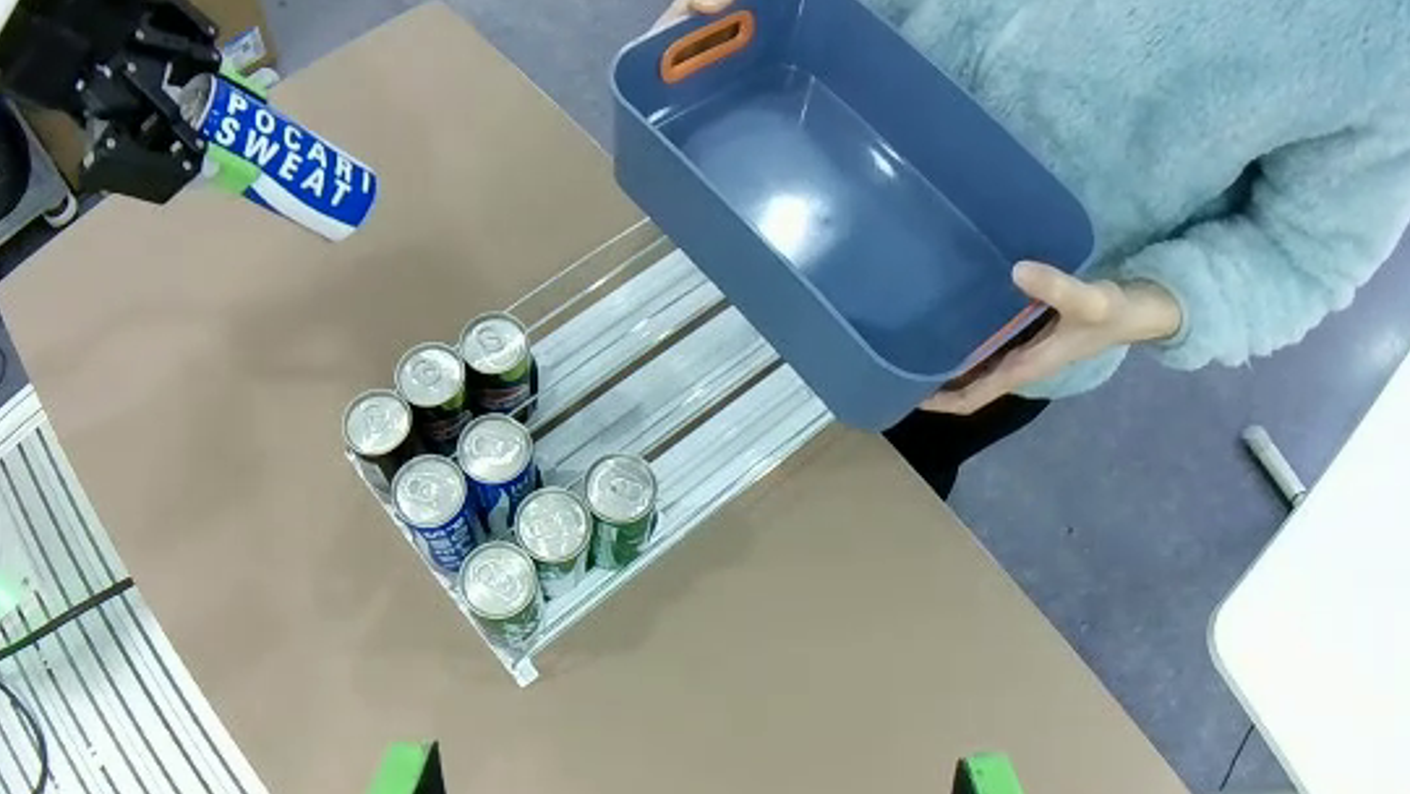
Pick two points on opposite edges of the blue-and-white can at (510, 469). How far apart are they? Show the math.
Physical size ≈ 4.4 cm
Edges: (471, 483), (533, 462)
Apparent size = √((533 - 471)² + (483 - 462)²) = 65 px
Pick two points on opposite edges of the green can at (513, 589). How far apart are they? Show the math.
Physical size ≈ 4.8 cm
Edges: (474, 613), (537, 575)
Apparent size = √((537 - 474)² + (613 - 575)²) = 74 px
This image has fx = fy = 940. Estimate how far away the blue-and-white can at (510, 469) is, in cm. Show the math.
Distance = focal length · physical size / apparent size = 940 · 4.4 / 65 = 63.6 cm
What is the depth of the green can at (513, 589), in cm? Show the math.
Distance = focal length · physical size / apparent size = 940 · 4.8 / 74 = 61.0 cm
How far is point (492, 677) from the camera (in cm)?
72.6
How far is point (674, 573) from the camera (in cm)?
76.3
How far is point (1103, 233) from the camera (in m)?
0.630
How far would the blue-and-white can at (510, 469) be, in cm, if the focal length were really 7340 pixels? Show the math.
Distance = focal length · physical size / apparent size = 7340 · 4.4 / 65 = 496.9 cm
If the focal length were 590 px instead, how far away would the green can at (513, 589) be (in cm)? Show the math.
Distance = focal length · physical size / apparent size = 590 · 4.8 / 74 = 38.3 cm
